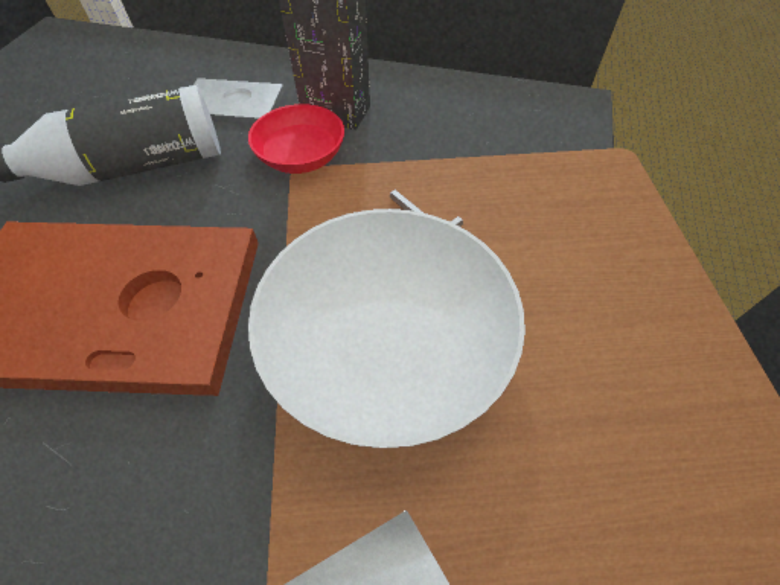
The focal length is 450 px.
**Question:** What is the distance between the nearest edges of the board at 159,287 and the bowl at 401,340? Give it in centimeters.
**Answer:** 3.0 centimetres

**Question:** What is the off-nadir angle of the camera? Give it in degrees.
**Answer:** 34°

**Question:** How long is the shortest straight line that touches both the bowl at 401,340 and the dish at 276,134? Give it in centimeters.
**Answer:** 9.1 centimetres

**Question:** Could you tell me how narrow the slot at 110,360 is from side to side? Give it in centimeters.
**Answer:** 1.3 centimetres

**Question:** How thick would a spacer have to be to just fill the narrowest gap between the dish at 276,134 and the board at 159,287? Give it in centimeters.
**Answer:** 7.4 centimetres

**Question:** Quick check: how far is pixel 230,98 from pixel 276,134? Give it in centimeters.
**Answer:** 8.3 centimetres

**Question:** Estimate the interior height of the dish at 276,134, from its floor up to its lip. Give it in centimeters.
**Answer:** 1.6 centimetres

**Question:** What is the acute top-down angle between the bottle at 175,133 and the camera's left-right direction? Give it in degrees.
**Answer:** 20°

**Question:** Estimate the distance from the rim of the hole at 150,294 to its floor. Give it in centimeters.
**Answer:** 1.4 centimetres

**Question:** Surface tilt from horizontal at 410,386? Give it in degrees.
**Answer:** 3°

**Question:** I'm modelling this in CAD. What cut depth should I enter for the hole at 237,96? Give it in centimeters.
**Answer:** 0.4 centimetres

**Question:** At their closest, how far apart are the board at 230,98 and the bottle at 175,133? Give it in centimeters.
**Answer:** 1.8 centimetres

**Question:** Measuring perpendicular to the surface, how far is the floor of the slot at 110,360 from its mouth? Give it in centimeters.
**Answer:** 0.5 centimetres

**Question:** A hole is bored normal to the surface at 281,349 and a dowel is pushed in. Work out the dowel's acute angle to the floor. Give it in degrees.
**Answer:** 45°

